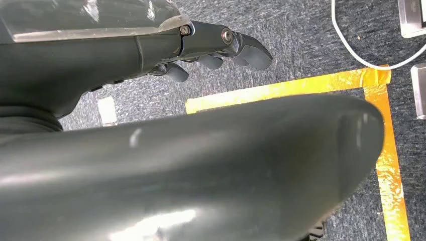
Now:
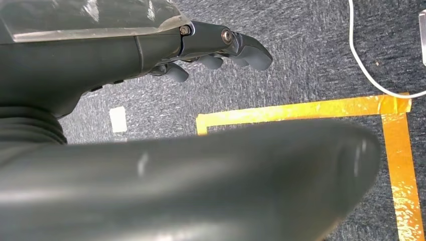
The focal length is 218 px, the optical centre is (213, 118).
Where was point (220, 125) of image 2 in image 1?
[209, 109]
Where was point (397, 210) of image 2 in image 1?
[379, 177]
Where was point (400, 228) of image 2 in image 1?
[382, 194]
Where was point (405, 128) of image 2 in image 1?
[385, 99]
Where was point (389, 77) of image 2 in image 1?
[370, 50]
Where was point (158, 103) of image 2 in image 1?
[146, 90]
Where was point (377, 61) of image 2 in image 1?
[358, 35]
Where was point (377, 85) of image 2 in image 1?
[359, 58]
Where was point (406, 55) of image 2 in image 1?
[385, 28]
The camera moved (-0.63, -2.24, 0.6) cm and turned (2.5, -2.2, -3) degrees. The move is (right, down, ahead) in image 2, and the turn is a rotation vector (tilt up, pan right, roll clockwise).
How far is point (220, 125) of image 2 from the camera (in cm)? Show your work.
Same point in image 1: (209, 109)
Lens distortion: small
Without the rotation = (209, 109) rotated by (-2.5, 2.2, 3) degrees = (218, 119)
Parallax in y = 119 − 125 = -6 px, too small to triangulate
Depth by eye ≈ 69.4 cm
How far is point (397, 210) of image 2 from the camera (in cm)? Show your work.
Same point in image 1: (379, 177)
Lens distortion: small
Without the rotation = (379, 177) rotated by (-2.5, 2.2, 3) degrees = (391, 199)
Parallax in y = 199 − 210 = -11 px
Pixels from centre = 199 − 118 = 81 px
Depth = (focal length × move down − pixels from centre × move ahead) / parallax = (218 × (-2.24) − 81 × 0.6) / (-11) = (-488.32 − 48.6) / (-11) = -536.92 / (-11) = 48.8 cm
